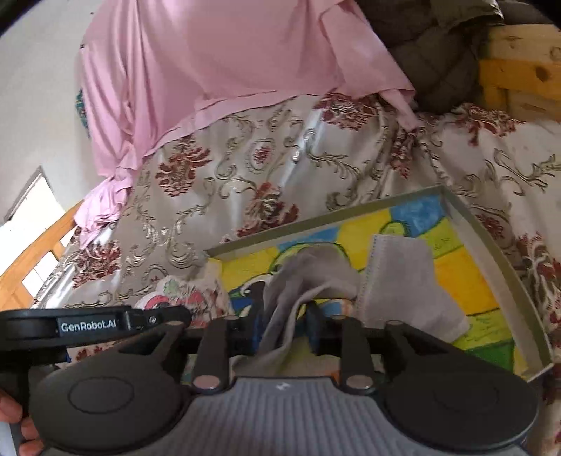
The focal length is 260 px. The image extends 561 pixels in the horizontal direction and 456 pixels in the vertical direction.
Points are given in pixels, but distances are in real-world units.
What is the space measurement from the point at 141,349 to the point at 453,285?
240 millimetres

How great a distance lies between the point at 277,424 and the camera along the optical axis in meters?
0.04

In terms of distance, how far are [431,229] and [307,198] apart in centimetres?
19.3

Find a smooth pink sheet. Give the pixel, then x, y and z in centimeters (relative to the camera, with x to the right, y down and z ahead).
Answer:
(228, 63), at (-18.0, -58.2, 68.0)

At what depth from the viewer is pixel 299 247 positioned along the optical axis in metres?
0.34

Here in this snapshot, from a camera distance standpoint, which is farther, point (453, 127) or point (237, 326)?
point (453, 127)

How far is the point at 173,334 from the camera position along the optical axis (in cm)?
7.9

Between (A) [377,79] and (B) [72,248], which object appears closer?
(A) [377,79]

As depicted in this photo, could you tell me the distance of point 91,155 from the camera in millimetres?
948

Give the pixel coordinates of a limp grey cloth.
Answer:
(298, 281)

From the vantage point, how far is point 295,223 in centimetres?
35.0

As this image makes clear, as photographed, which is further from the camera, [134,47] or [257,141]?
[134,47]

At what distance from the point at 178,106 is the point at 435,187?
81.9 centimetres

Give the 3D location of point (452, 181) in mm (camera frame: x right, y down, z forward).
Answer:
(234, -87, 300)

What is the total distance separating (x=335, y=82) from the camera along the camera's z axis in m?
0.66

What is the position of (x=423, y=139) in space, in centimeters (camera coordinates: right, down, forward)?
(25.3, -18.9, 39.6)

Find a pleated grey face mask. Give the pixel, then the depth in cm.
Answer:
[403,281], 15.7 cm

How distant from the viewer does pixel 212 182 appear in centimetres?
46.3

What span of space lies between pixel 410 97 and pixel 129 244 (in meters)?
0.65

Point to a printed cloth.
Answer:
(182, 298)

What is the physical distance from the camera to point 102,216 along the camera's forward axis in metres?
0.61
